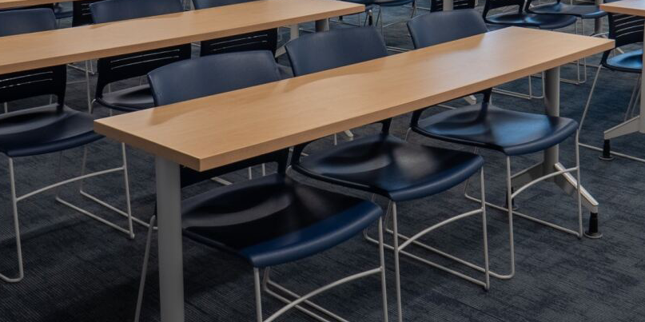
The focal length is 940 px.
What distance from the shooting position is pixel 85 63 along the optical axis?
7.28 meters

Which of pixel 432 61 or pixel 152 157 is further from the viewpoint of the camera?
pixel 152 157

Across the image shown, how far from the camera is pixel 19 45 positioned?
151 inches

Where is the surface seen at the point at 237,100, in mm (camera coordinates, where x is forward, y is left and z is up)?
(2983, 266, 194)

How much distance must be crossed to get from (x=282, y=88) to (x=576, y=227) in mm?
1537

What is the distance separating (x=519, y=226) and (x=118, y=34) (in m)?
1.90

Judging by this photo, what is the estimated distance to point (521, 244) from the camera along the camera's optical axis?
378 centimetres

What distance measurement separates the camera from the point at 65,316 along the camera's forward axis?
330cm

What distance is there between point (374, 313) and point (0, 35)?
81.4 inches

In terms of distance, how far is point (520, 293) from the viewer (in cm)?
336

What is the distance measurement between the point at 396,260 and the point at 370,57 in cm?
107

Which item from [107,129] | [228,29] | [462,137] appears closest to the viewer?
[107,129]

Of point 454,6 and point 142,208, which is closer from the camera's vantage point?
point 142,208

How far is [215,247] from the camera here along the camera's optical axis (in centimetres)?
260

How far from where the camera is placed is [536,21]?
244 inches

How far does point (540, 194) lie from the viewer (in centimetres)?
431

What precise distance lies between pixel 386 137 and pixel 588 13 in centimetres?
364

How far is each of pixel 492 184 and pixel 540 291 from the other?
1119 mm

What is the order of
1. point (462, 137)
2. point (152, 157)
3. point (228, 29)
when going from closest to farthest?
point (462, 137), point (228, 29), point (152, 157)

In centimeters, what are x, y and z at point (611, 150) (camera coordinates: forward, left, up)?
(488, -153, 5)

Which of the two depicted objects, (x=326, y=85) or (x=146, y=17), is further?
(x=146, y=17)

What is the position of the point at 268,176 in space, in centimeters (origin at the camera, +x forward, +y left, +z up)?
(314, 18, -5)

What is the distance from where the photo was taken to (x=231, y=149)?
94.9 inches
